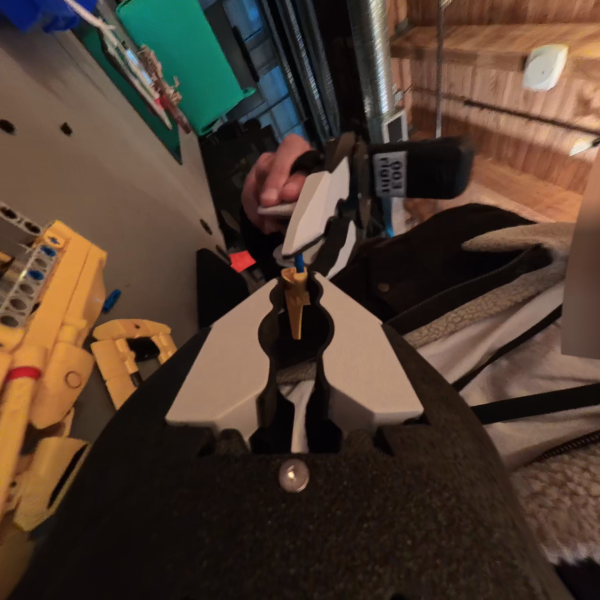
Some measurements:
Answer this for the image: the point at column 384, row 287 closer to the camera than the point at column 317, row 11?
A. No
B. Yes
B.
Answer this for the image: the point at column 116, row 74 closer to the camera than the point at column 248, row 65?
A. Yes
B. No
A.
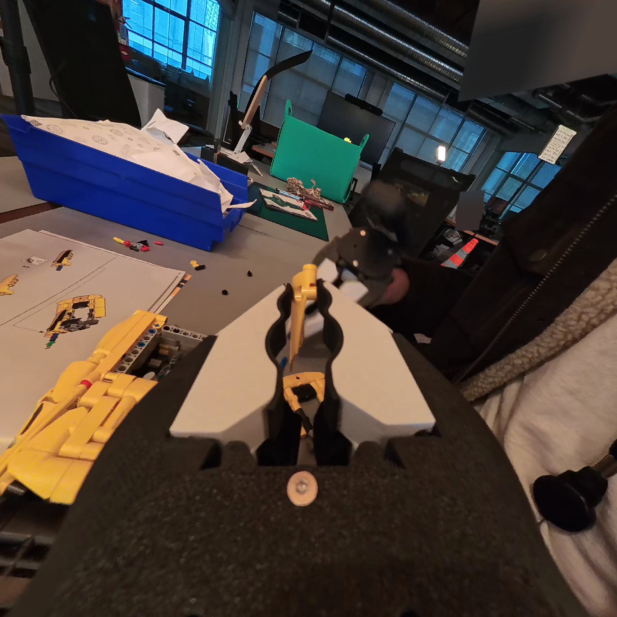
Answer this for the image: the point at column 67, row 453 closer to the camera than the point at column 438, row 66?
A. No
B. Yes
B.
Answer this for the image: the point at column 146, row 258 closer to the camera than the point at column 538, row 503?
A. No
B. Yes
A.
